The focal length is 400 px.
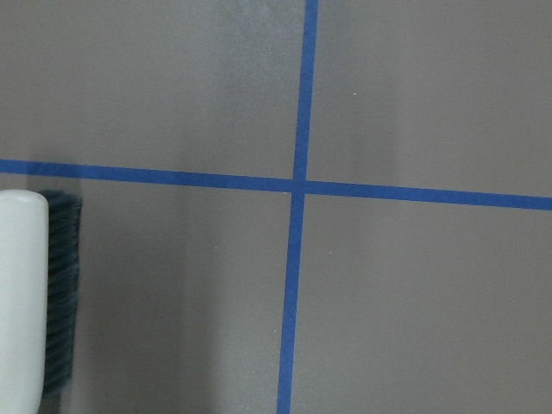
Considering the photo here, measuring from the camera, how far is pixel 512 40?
30.8cm

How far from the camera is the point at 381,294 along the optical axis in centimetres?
30.2

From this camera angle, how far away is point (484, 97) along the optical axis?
307mm

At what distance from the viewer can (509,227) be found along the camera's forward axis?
307 mm

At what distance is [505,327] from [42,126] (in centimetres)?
37.9

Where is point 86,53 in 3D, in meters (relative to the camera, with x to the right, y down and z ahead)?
(-0.140, -0.113, 0.294)

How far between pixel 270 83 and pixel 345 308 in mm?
178

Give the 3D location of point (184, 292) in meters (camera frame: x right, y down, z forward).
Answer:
(-0.069, 0.064, 0.295)

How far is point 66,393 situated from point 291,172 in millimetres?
232

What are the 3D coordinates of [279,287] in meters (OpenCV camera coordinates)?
(0.002, 0.061, 0.298)

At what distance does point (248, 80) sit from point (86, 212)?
0.507ft

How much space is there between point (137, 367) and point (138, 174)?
0.142 metres

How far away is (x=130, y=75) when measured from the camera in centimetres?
29.5

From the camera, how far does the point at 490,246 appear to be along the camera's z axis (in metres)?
0.306

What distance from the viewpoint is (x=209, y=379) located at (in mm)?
295

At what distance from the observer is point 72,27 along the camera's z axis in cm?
29.4

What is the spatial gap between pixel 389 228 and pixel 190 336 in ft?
0.555

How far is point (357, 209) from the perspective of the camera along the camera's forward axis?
30.2 centimetres
